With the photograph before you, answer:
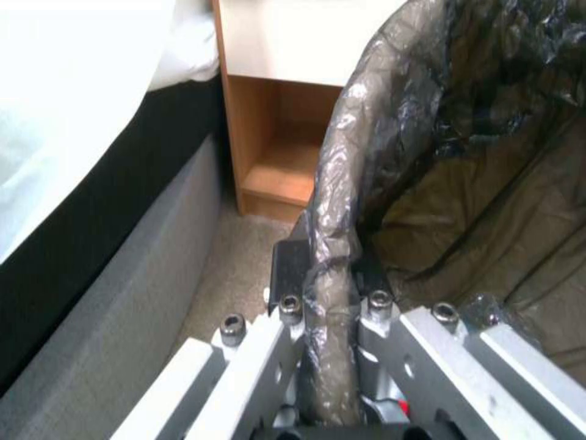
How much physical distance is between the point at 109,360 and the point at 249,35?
0.425 m

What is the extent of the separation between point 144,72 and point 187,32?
0.813ft

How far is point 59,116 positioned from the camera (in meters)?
0.212

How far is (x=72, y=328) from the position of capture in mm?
327

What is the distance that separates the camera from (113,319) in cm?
36.4

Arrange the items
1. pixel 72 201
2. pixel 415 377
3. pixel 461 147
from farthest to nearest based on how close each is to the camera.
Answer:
pixel 72 201 > pixel 461 147 > pixel 415 377

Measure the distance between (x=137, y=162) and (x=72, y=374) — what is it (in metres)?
0.207

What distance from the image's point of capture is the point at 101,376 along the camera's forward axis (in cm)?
35.5

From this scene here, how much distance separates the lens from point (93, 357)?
0.339 meters

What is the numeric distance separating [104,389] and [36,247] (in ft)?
0.512

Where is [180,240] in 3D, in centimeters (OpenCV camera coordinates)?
(-18.0, 2.1, 48.4)

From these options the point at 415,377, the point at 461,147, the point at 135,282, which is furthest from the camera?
the point at 135,282

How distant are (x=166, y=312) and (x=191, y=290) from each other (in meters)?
0.073

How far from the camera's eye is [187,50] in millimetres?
475

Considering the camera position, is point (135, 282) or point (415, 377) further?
point (135, 282)

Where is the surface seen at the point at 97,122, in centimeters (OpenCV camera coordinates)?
(-15.4, -6.0, 23.4)

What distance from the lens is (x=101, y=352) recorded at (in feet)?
1.148

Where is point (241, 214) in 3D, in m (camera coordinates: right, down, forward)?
(-0.118, -0.015, 0.709)

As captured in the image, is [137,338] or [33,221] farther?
[137,338]

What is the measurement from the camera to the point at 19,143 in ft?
0.640

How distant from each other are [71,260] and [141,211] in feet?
0.377

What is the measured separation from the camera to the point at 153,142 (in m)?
0.437

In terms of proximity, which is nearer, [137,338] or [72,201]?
[72,201]
